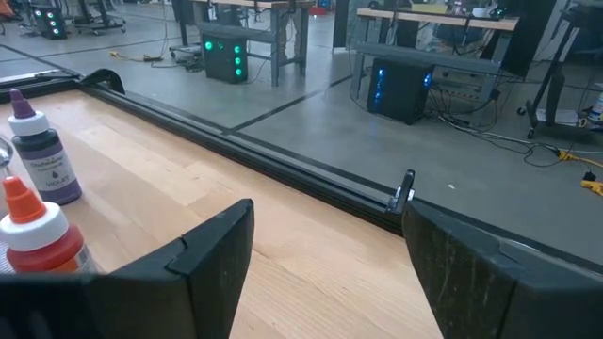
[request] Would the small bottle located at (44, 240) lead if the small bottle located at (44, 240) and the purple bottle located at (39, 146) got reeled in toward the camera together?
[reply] yes
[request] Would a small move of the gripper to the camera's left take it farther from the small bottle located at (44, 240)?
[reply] no
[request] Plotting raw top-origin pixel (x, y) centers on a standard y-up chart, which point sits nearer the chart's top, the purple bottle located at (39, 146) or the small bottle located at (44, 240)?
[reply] the small bottle
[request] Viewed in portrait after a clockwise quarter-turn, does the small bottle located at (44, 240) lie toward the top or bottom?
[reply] top
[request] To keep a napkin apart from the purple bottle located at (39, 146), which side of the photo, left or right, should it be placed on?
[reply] right
